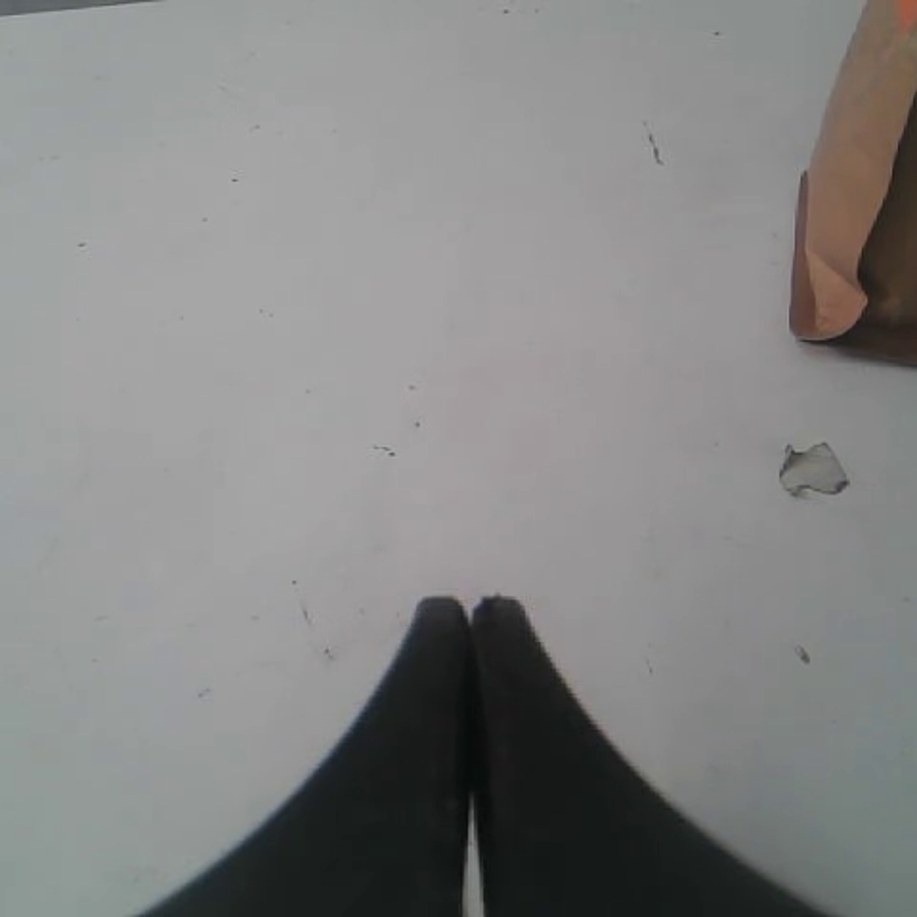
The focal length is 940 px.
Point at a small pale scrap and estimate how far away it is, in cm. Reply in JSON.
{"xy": [812, 469], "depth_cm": 29.8}
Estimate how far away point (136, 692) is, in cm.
25.8
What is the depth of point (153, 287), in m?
0.40
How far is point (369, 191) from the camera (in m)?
0.45
